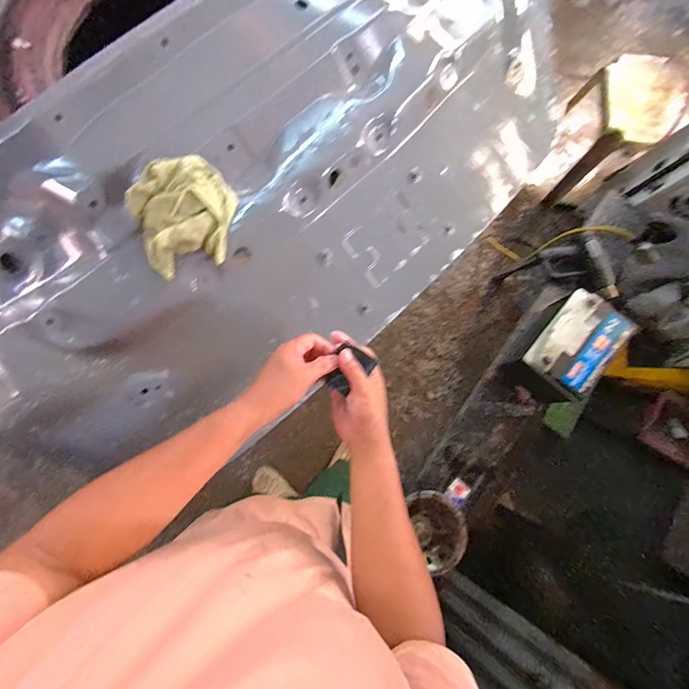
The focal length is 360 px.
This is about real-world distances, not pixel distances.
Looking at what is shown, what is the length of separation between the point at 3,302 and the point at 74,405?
0.205 meters

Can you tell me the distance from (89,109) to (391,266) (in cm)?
50.1

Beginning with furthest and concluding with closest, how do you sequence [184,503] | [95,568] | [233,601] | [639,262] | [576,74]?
[576,74], [639,262], [184,503], [95,568], [233,601]

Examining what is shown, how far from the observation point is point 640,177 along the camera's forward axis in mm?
1348

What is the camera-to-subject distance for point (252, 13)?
53.4 centimetres

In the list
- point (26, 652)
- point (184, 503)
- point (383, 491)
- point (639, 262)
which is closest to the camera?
point (26, 652)

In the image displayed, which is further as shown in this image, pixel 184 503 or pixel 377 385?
pixel 377 385

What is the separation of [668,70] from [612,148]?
435mm

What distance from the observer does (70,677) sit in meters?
0.225

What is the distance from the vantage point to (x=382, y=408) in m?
0.480

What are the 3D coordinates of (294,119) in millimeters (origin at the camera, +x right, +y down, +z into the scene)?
(-76, -343, 545)

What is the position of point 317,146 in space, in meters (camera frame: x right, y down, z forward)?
(-0.042, -0.309, 0.556)

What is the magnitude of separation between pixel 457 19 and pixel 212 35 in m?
0.447

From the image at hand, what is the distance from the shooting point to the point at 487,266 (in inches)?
66.13

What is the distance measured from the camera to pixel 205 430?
0.421 m

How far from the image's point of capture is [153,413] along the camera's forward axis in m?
0.570

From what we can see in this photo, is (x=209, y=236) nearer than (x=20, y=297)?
Yes

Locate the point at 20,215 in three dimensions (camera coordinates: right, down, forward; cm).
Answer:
(-48.1, -19.2, 53.0)

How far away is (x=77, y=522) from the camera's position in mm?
356

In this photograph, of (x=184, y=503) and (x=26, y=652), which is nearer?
(x=26, y=652)

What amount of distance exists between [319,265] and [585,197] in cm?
171.9

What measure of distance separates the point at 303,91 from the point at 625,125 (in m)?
1.512

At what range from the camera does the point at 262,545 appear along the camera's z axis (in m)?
0.435
